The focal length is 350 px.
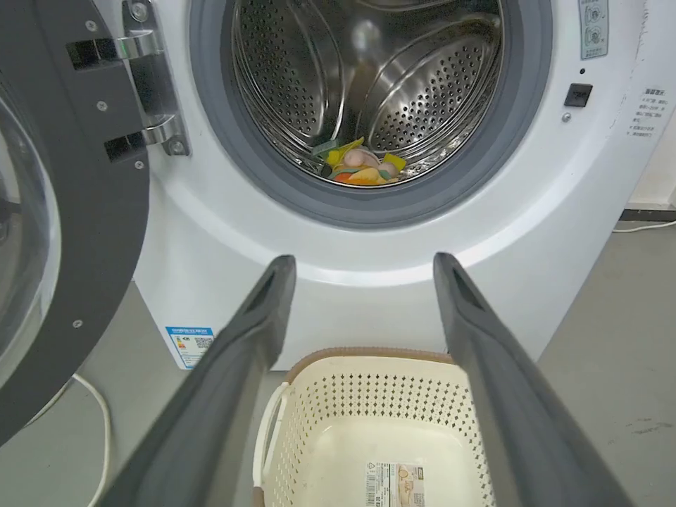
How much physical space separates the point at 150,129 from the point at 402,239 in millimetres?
293

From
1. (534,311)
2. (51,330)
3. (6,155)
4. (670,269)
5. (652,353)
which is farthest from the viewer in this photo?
(670,269)

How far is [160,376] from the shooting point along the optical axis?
634 millimetres

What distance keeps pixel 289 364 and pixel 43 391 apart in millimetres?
323

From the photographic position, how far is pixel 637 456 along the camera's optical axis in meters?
0.481

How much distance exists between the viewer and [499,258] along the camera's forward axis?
0.417 meters

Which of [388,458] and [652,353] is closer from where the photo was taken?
[388,458]

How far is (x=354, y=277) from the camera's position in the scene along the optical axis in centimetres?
46.6

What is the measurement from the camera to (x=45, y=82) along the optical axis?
25.0 centimetres

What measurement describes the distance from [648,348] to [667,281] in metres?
0.270

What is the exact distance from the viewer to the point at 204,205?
1.381 ft

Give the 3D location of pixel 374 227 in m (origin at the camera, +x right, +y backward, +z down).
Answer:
(0.045, -0.425, -0.032)

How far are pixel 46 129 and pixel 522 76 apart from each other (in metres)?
0.398

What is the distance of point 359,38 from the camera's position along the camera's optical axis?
62.4cm

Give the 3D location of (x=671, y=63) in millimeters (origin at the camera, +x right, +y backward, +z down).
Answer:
(304, -268, -175)

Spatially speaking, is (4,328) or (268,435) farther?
(268,435)

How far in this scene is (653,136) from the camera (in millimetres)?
309

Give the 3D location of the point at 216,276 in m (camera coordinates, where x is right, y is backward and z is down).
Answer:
(-0.159, -0.466, 0.030)

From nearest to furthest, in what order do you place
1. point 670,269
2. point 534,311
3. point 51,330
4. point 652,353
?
point 51,330 < point 534,311 < point 652,353 < point 670,269

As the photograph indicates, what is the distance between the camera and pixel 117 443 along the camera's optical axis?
1.800 feet

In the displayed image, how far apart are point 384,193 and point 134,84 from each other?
0.292 metres

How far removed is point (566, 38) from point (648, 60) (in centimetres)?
7.8

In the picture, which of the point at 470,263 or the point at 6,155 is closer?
the point at 6,155
